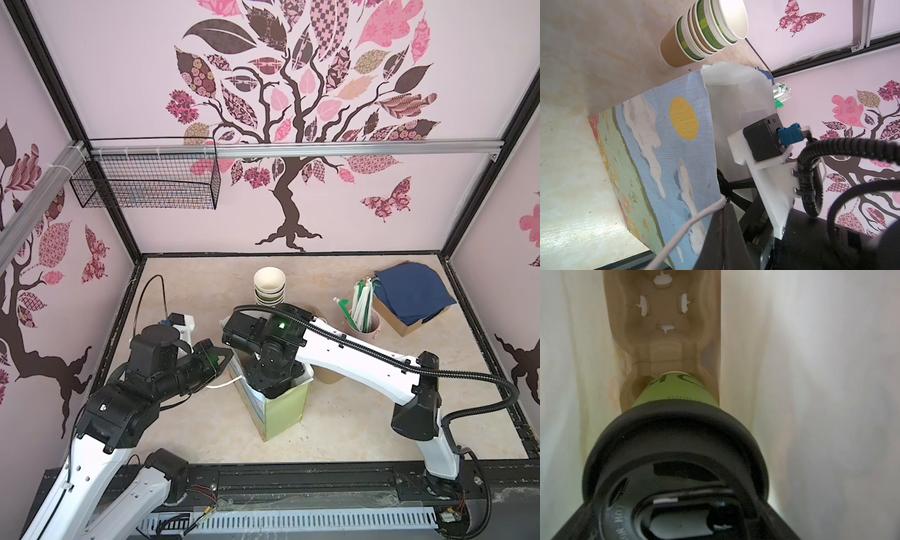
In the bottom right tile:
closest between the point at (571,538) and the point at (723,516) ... The point at (571,538).
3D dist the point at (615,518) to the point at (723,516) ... 3.8 centimeters.
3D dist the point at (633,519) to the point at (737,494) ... 3.7 centimeters.
